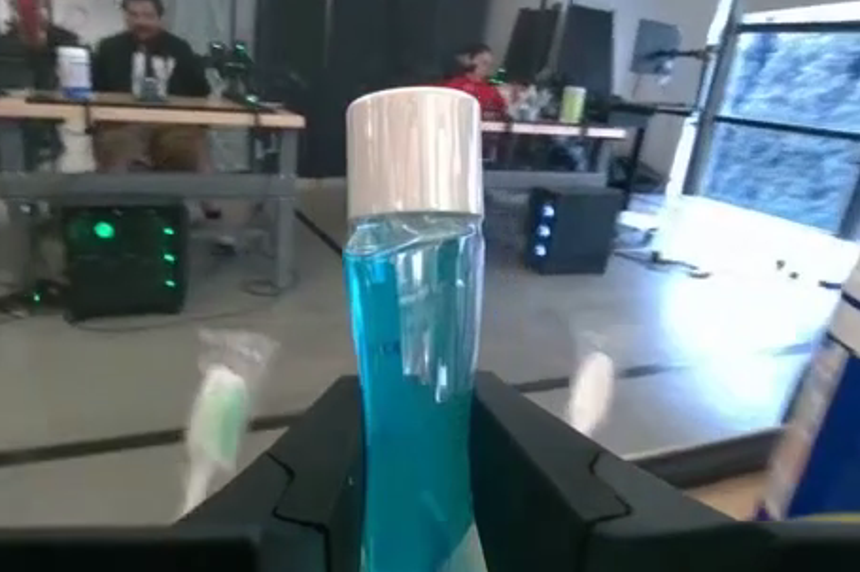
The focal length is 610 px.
[request] Planning a pinch grasp on the white cap at (414, 125): how wide is it (centimeters)?
[reply] approximately 2.1 cm
